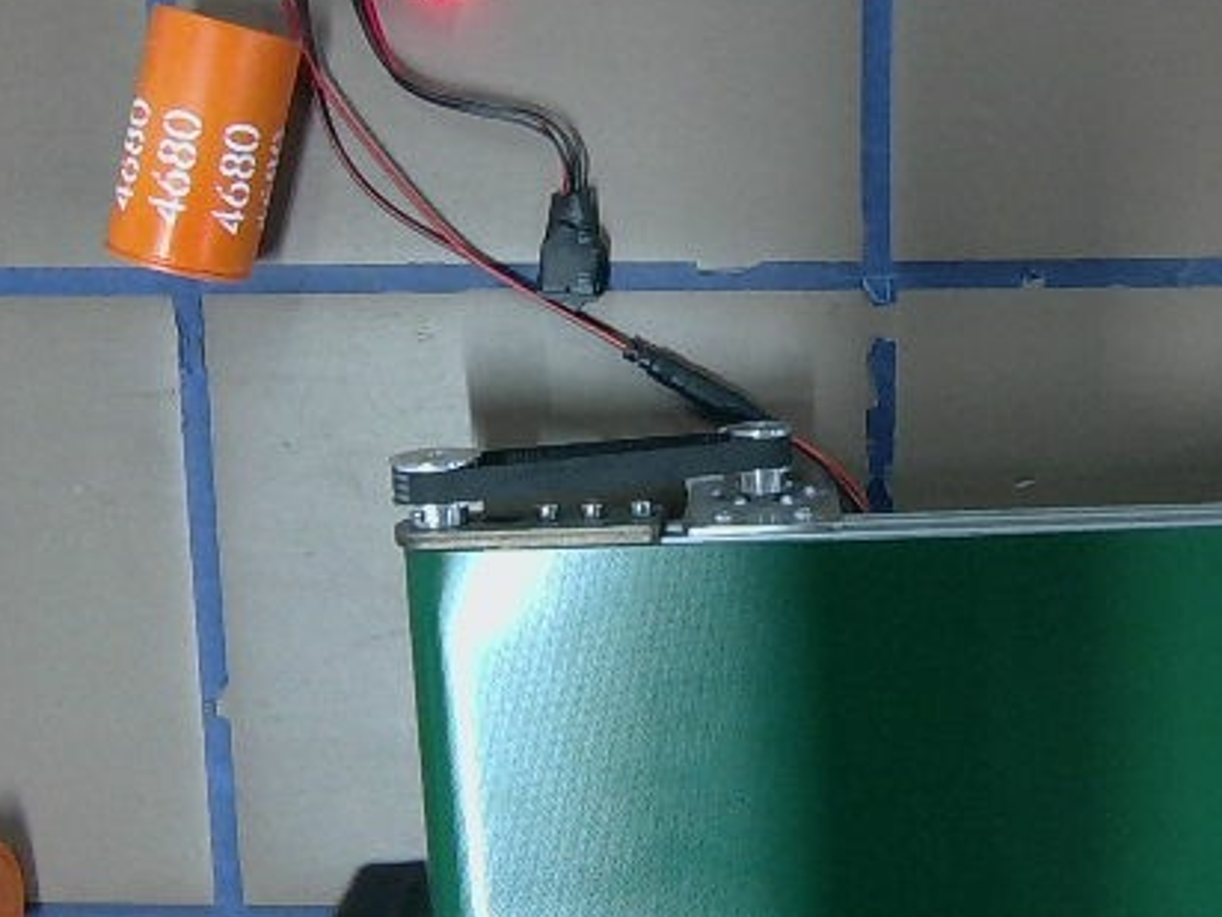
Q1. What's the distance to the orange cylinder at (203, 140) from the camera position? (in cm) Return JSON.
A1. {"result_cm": 42.7}

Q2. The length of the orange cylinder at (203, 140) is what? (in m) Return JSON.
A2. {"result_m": 0.080}

